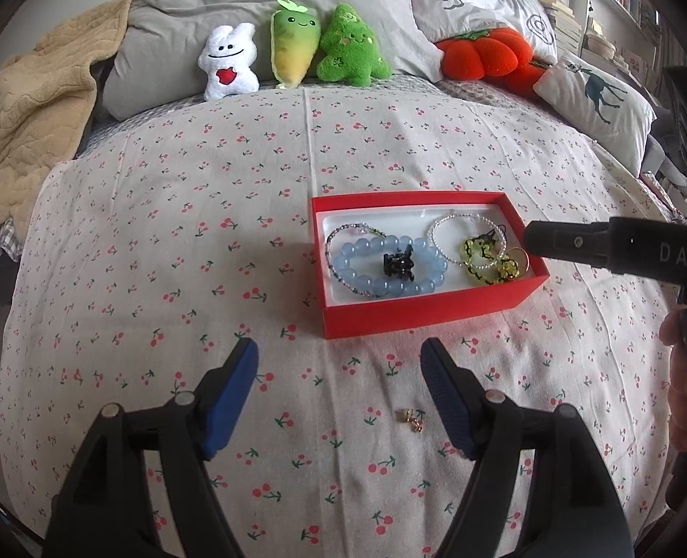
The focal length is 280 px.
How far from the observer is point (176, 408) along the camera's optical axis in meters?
0.065

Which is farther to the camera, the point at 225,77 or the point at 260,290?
the point at 225,77

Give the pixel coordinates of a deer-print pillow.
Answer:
(596, 95)

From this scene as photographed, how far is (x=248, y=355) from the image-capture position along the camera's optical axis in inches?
4.07

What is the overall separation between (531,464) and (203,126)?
0.527m

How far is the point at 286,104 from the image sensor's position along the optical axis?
0.338 m

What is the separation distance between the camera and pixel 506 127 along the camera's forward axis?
0.386 meters

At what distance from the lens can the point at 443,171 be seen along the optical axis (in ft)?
1.024

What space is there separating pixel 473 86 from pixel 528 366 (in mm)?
724

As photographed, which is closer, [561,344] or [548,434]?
[548,434]

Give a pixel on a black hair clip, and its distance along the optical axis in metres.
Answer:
(398, 265), 0.180 metres

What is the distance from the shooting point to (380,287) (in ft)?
0.584

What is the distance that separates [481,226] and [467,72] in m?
0.658

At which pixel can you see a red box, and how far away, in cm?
[421,311], 18.0 cm

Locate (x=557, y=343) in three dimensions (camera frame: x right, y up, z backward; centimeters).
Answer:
(19.4, -5.9, -19.1)

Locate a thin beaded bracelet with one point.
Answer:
[332, 241]

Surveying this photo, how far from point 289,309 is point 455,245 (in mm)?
142

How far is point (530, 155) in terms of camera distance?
13.84 inches

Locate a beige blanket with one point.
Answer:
[31, 116]

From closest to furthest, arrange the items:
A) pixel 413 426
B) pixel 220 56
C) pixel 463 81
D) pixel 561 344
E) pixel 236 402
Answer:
pixel 236 402, pixel 413 426, pixel 561 344, pixel 220 56, pixel 463 81

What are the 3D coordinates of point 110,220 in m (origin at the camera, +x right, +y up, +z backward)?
(-0.312, 0.076, -0.267)

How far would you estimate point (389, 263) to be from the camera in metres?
0.181

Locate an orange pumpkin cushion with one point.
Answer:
(484, 55)
